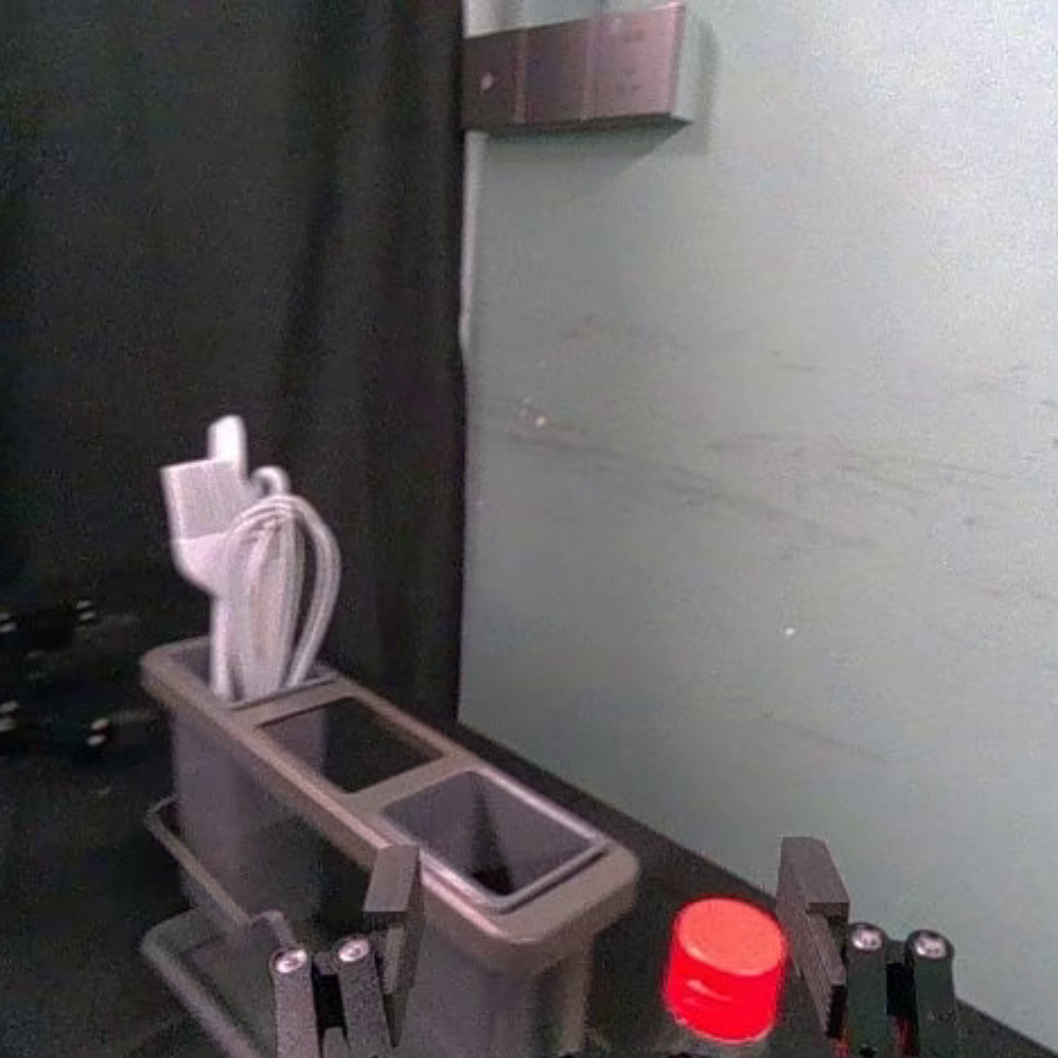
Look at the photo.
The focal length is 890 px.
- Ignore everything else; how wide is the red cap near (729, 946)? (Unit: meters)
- About 0.029m.
